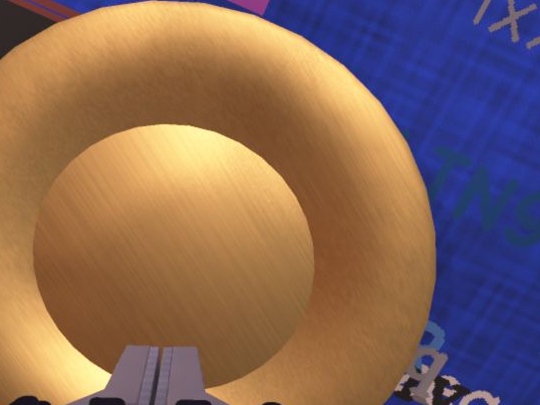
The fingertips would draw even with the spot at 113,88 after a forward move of 12 cm.
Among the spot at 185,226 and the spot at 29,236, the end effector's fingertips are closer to the spot at 185,226.
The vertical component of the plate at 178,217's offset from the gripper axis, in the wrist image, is 1 cm up.
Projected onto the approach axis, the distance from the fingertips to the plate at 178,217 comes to 13 cm.
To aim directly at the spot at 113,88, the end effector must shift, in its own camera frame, up.
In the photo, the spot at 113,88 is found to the left of the gripper.
